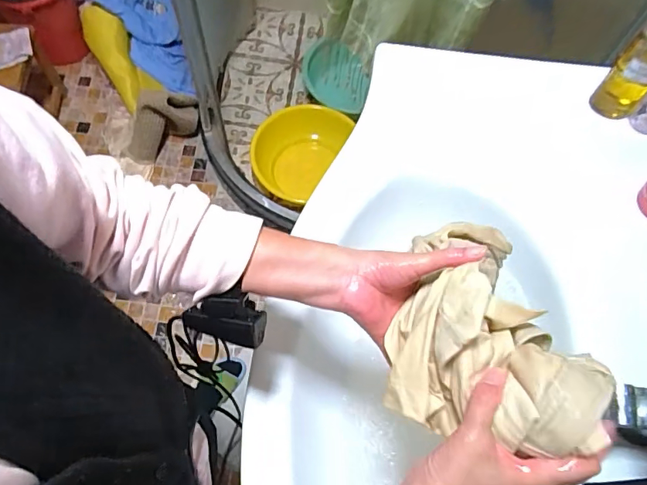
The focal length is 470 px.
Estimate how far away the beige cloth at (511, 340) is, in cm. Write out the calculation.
Edge pixels: (498, 230), (498, 441)
Real size ≈ 17.0 cm
Size in pixels = 441 − 230 = 211 px
Depth = focal length × real size ÷ size in pixels = 470 × 17.0 ÷ 211 = 37.9 cm
